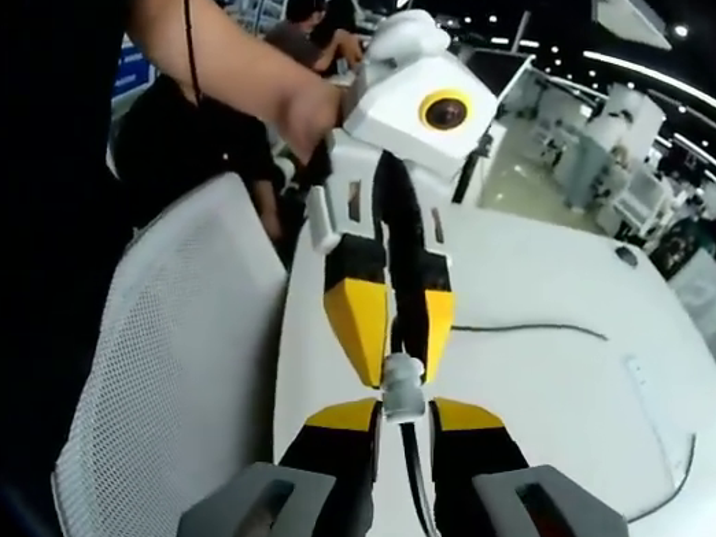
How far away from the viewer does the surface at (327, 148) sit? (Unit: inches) 5.7 in, roughly.
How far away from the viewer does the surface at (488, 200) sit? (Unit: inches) I'd estimate 94.6 in.
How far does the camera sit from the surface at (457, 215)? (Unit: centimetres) I'd estimate 59.5 cm.
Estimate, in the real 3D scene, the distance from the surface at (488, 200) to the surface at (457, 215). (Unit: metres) Roughly 2.114 m in a straight line.
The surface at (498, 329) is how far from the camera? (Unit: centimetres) It's 37.8 cm away.
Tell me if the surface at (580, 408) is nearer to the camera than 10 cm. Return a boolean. false
